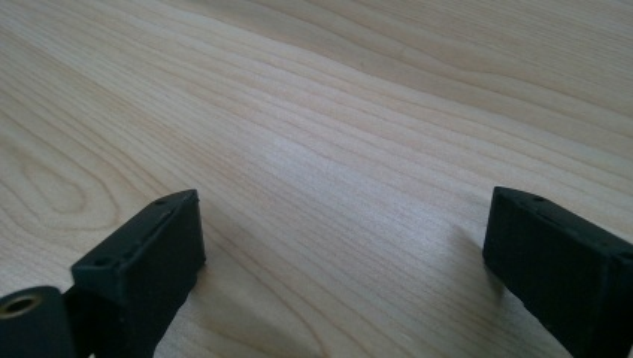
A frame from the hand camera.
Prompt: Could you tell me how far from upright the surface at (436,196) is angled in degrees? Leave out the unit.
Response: 90

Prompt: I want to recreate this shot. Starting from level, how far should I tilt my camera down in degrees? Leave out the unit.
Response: 62

